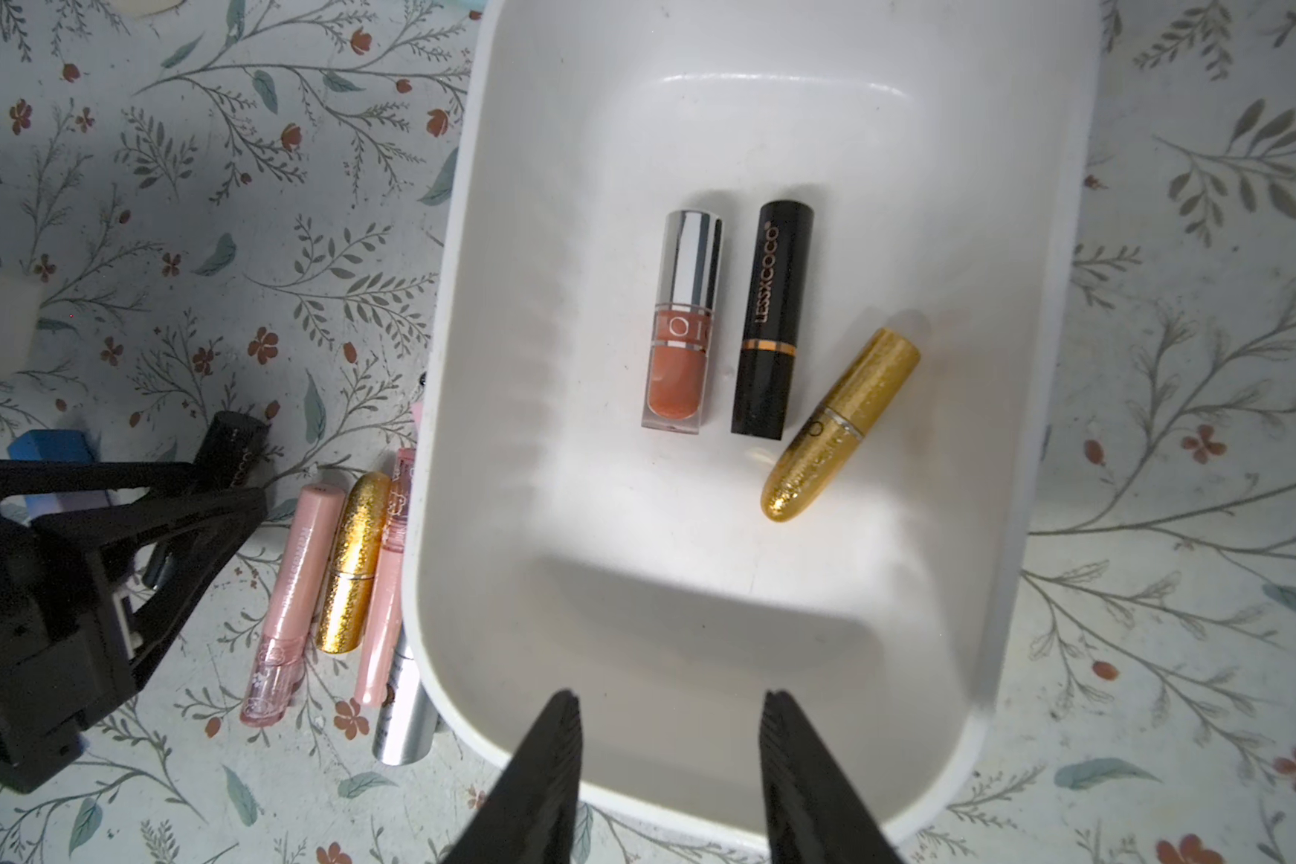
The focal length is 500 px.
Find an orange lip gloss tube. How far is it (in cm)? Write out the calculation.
Pixel: (692, 227)
Edges: (653, 317), (711, 324)
Span in pixels = sqrt((711 - 653)^2 + (324 - 317)^2) = 58 px
Physical span: about 2.2 cm
Distance from the camera = focal length * physical span / span in pixels = 500 * 2.2 / 58 = 19.0 cm
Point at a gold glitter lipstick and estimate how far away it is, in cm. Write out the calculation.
Pixel: (360, 531)
Edges: (333, 653), (373, 472)
Span in pixels = sqrt((373 - 333)^2 + (653 - 472)^2) = 185 px
Physical span: about 7.7 cm
Distance from the camera = focal length * physical span / span in pixels = 500 * 7.7 / 185 = 20.8 cm
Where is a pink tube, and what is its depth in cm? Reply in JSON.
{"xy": [384, 615], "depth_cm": 21.7}
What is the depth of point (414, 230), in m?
0.229
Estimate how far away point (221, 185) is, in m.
0.247
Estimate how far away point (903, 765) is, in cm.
13.7
